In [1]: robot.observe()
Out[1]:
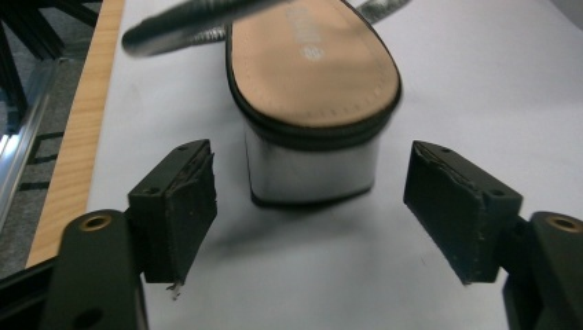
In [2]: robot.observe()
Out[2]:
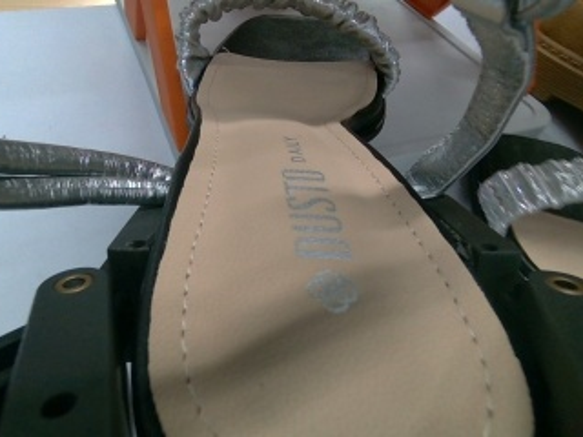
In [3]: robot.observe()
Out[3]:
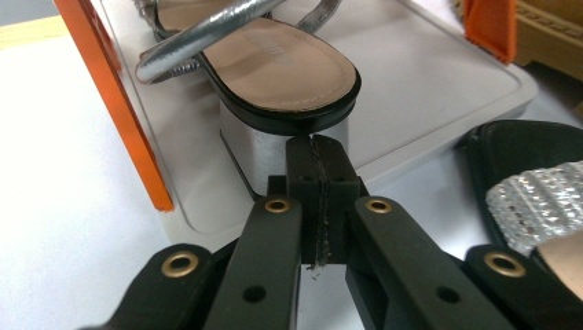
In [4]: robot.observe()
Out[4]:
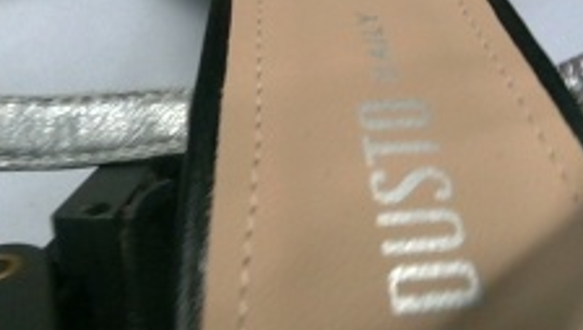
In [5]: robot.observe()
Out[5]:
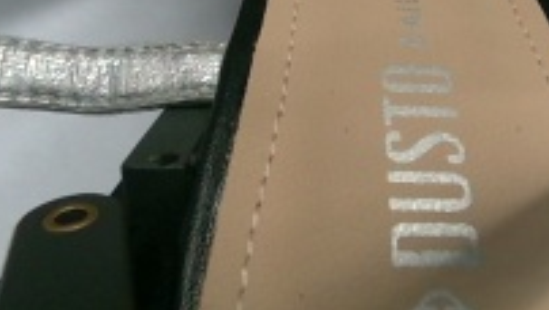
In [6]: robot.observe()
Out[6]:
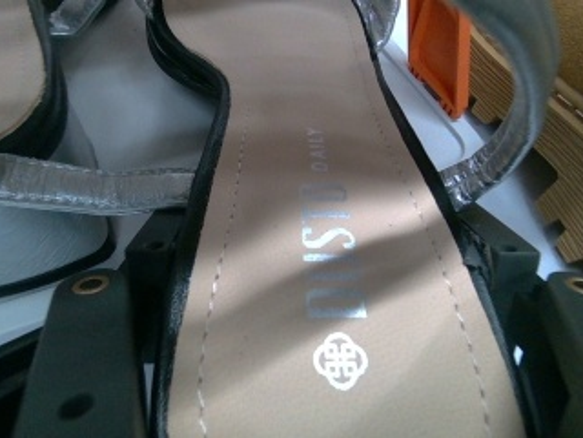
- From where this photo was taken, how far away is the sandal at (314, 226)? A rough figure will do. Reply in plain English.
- 75 mm from the camera.
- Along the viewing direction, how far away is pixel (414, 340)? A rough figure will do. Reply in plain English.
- Approximately 61 mm.
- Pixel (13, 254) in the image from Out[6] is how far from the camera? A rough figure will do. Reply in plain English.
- About 99 mm from the camera.
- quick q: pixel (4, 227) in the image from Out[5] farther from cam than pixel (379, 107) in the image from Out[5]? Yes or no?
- yes
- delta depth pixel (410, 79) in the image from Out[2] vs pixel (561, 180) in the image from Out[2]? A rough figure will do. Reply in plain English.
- Close to 97 mm.
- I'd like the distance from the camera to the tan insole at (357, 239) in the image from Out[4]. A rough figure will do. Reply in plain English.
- Its depth is about 53 mm.
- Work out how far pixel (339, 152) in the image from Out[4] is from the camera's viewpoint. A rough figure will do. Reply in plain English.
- Around 60 mm.
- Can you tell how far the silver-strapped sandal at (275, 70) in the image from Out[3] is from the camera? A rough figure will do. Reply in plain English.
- It's about 114 mm away.
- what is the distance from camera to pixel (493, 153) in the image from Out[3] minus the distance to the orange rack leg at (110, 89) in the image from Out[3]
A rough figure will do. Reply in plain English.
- Around 39 mm deeper.
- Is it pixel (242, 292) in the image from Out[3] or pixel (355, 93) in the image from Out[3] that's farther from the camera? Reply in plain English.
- I'd go with pixel (355, 93) in the image from Out[3].
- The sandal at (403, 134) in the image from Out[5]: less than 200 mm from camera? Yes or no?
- yes
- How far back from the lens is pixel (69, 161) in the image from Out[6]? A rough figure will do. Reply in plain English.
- That's 98 mm.
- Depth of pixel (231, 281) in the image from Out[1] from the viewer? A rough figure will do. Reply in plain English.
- 108 mm or so.
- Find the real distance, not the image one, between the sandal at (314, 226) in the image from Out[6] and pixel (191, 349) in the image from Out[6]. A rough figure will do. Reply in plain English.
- Around 31 mm.
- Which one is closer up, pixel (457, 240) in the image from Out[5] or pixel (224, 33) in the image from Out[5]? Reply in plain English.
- pixel (457, 240) in the image from Out[5]
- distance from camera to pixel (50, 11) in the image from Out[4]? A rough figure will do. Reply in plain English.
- Its depth is about 136 mm.
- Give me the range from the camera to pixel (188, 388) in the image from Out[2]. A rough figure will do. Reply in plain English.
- 49 mm, roughly.
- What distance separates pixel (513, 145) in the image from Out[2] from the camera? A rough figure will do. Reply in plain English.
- 221 mm from the camera.
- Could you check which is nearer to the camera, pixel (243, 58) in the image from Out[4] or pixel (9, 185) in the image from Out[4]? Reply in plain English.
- It looks like pixel (243, 58) in the image from Out[4] is nearer.
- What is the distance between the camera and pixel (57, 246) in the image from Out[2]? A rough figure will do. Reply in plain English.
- Estimated at 158 mm.
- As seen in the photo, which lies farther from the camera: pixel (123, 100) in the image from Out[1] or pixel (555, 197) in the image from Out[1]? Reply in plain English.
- Pixel (123, 100) in the image from Out[1], I'd say.
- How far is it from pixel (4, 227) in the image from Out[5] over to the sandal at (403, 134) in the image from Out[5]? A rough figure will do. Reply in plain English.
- It's about 111 mm.
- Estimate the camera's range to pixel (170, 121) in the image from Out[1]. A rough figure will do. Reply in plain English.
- It's roughly 145 mm from the lens.
